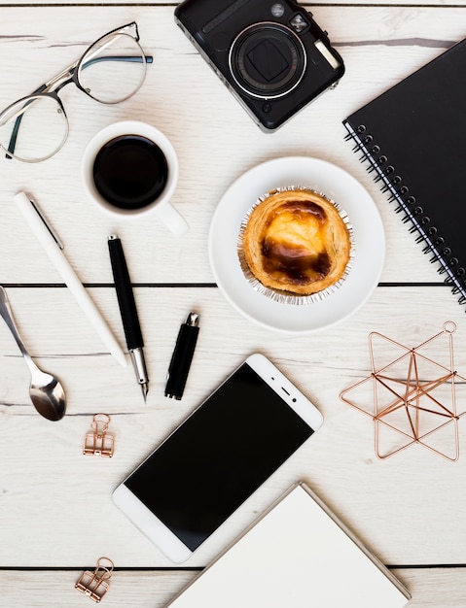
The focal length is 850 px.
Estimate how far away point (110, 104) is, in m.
0.57
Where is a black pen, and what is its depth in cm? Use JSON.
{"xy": [127, 312], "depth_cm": 58.9}
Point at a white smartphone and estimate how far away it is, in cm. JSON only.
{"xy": [217, 456], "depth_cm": 60.8}
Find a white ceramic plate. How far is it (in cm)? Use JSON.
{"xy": [334, 191], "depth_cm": 58.6}
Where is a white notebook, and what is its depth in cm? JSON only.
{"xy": [296, 564], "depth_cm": 60.8}
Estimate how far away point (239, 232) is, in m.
0.59
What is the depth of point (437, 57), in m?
0.58
